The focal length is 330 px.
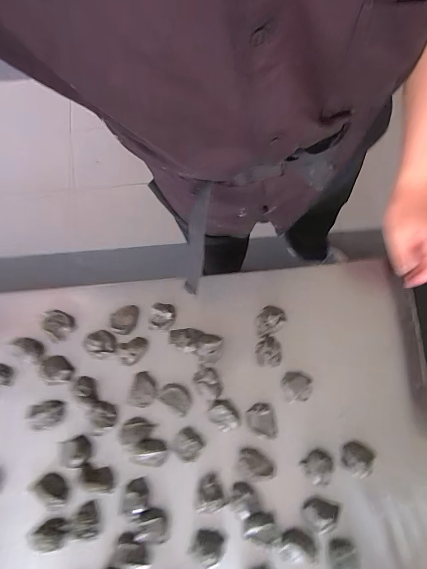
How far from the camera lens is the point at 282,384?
556 millimetres

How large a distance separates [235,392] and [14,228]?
1191mm

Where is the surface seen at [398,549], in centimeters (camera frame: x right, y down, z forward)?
(28.9, 41.6, 48.8)

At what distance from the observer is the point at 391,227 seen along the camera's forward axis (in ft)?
1.585

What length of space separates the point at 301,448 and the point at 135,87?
56.1 cm

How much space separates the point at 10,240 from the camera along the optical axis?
4.374 feet

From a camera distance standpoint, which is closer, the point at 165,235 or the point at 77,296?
the point at 77,296

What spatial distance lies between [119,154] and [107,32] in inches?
59.88

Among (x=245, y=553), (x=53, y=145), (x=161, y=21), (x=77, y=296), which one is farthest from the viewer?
(x=53, y=145)

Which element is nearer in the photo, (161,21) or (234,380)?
(161,21)

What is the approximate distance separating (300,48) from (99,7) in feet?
0.398

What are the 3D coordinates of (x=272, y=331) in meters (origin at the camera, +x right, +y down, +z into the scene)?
(0.103, 0.084, 0.571)

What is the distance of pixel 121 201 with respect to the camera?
5.202ft

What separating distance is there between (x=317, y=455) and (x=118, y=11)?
0.590m

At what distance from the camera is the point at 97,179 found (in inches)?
61.37

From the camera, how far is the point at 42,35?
211mm

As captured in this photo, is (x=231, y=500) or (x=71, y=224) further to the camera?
(x=71, y=224)

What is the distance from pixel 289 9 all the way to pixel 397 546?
68.7 centimetres

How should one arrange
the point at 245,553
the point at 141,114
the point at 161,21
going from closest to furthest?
the point at 161,21, the point at 141,114, the point at 245,553

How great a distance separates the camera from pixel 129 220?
5.235 ft

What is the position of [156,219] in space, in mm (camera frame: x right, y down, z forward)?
(-268, -305, 1607)

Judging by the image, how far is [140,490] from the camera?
0.535m

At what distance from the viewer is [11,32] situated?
21.5cm
